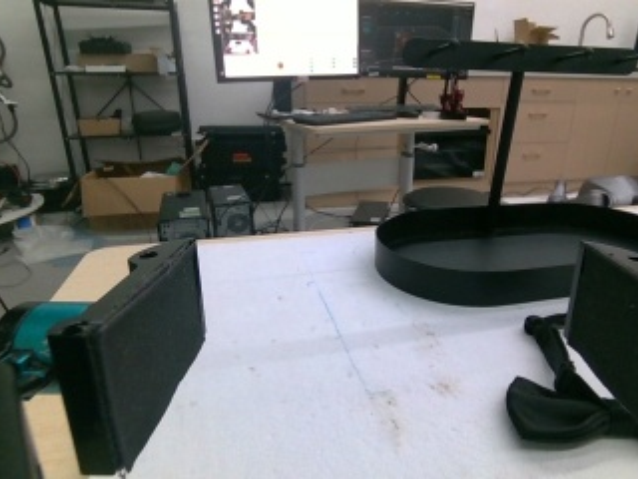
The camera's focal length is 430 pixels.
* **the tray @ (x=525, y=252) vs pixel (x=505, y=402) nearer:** Pixel (x=505, y=402).
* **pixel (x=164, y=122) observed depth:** 2.77 m.
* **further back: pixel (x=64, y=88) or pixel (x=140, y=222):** Pixel (x=64, y=88).
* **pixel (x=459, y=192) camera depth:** 1.50 m.
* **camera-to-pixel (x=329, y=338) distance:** 0.29 m.
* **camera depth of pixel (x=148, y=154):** 3.00 m.
